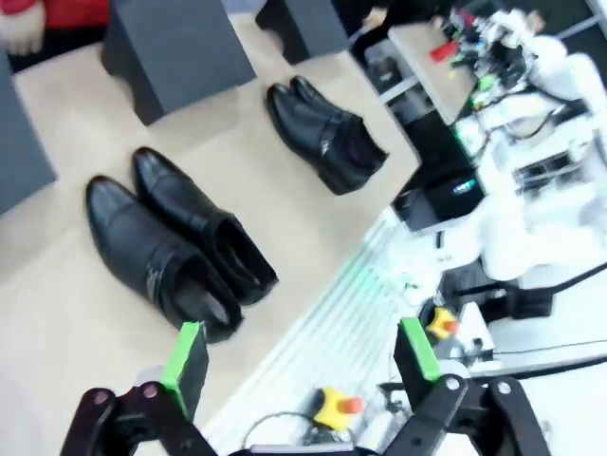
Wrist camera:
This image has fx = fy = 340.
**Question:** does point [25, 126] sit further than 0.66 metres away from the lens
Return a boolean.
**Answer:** False

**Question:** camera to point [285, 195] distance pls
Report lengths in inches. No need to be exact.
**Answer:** That's 26 inches.

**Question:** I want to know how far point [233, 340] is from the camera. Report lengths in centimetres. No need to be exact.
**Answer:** Somewhere near 50 centimetres.

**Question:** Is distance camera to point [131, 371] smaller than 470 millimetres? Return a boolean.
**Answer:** True

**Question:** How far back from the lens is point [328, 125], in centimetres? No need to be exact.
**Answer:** Roughly 64 centimetres.

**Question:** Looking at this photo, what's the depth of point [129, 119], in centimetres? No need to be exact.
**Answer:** About 48 centimetres from the camera.

